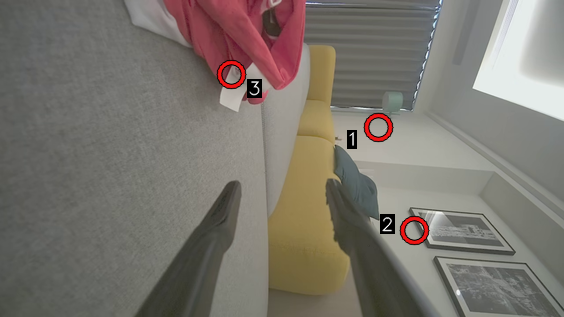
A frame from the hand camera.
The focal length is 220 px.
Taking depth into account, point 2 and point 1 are one hundred sixty-five centimetres apart.
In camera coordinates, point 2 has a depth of one hundred sixty-five centimetres.
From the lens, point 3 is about eighteen centimetres away.
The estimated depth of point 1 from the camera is two hundred ninety-one centimetres.
